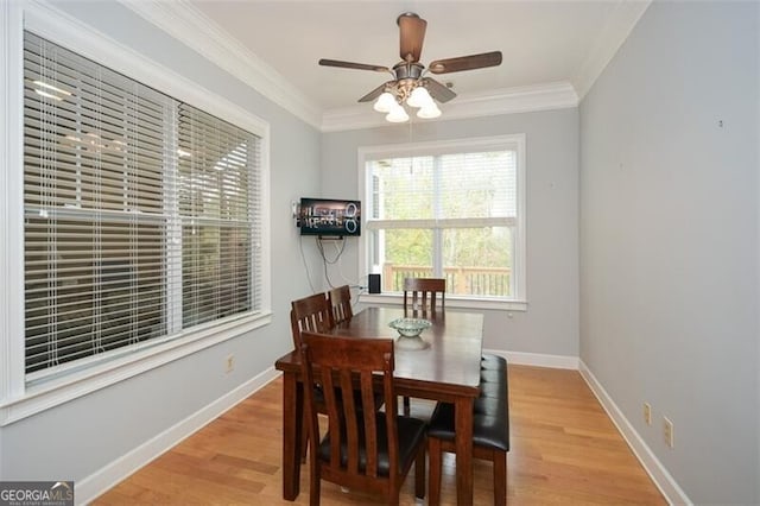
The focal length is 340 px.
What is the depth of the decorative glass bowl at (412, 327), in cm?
212.5
